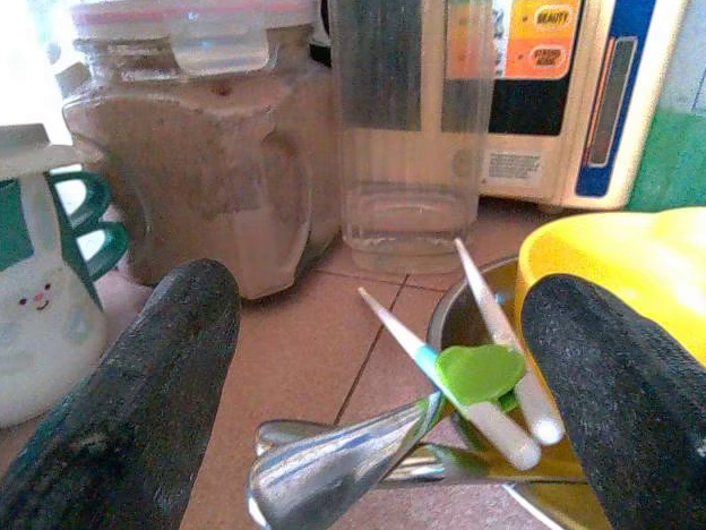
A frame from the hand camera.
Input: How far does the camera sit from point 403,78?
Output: Roughly 23.9cm.
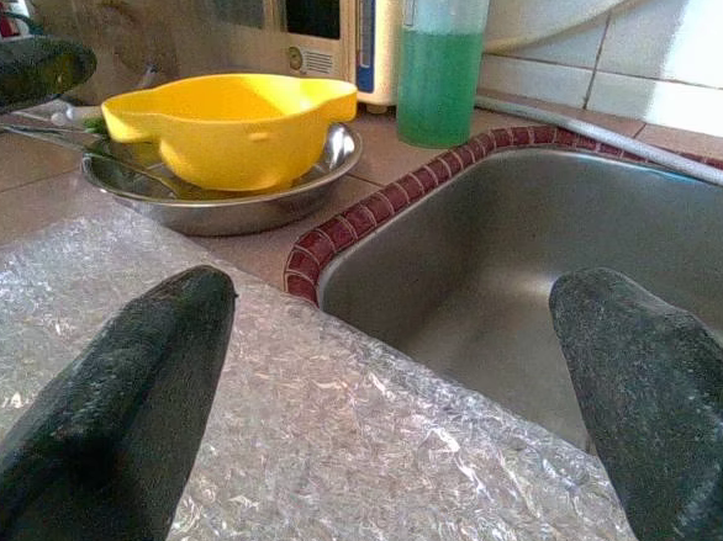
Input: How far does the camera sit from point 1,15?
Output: Roughly 36.6cm.
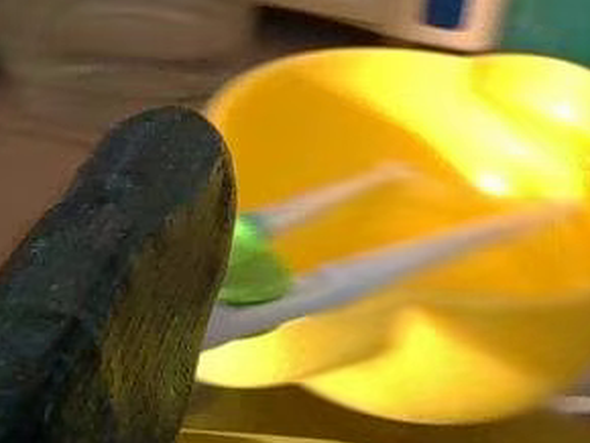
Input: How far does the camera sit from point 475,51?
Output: Roughly 31.8cm.
